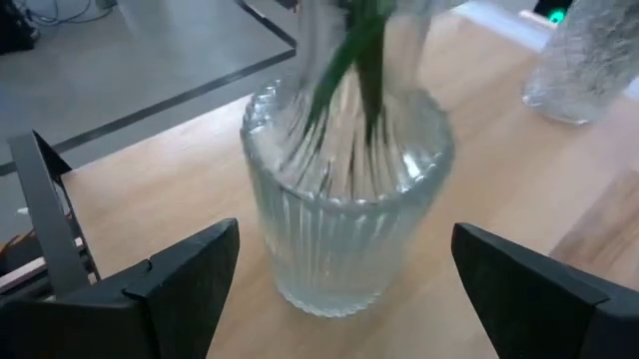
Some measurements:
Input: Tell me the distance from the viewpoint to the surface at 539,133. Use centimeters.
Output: About 21.4 centimeters
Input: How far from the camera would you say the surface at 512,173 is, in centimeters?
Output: About 19.3 centimeters
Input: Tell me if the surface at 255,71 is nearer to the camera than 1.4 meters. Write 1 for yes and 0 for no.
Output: 0
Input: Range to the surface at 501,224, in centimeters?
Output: About 17.2 centimeters
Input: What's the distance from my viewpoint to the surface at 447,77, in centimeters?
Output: About 25.0 centimeters
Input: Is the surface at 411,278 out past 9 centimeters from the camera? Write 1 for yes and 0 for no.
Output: 1
